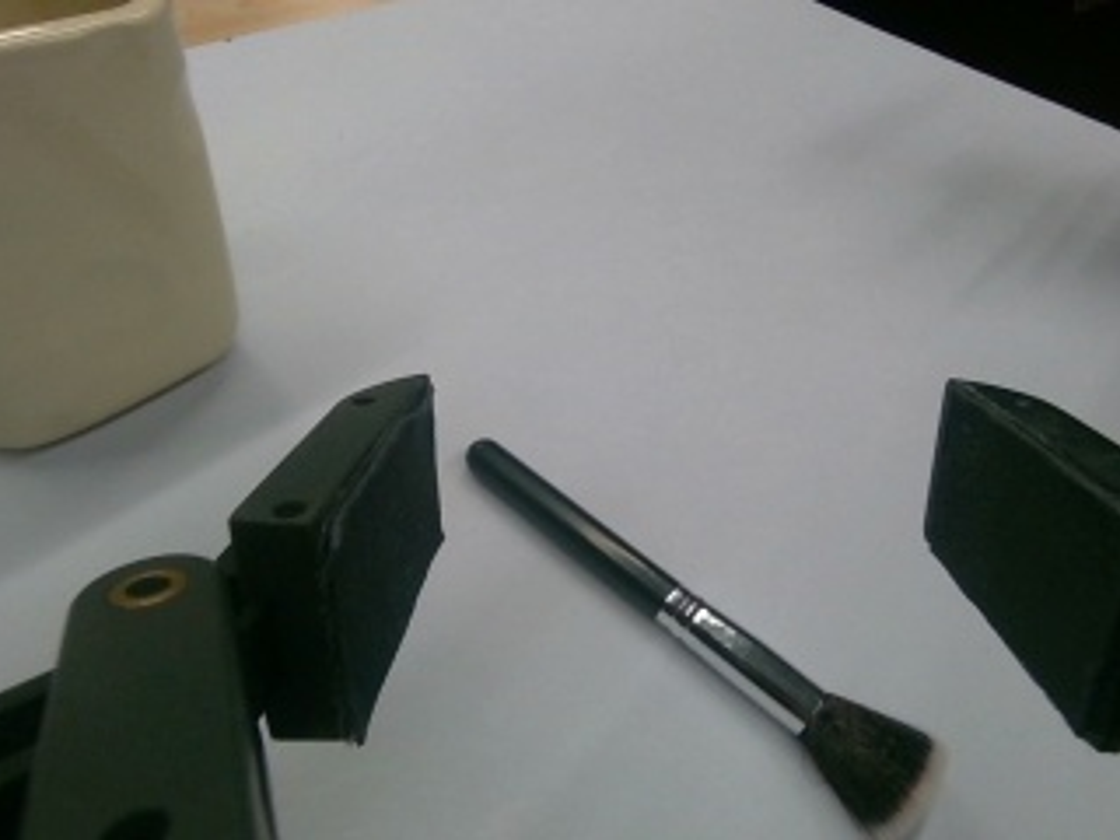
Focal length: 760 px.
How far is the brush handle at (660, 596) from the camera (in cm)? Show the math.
Actual size: about 11.7 cm
Edge pixels: (474, 450), (813, 716)
Apparent size = sqrt((813 - 474)^2 + (716 - 450)^2) = 431 px
Distance = focal length * actual size / apparent size = 760 * 11.7 / 431 = 20.6 cm
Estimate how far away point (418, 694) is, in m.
0.186
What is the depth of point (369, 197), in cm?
31.7
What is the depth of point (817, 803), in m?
0.186
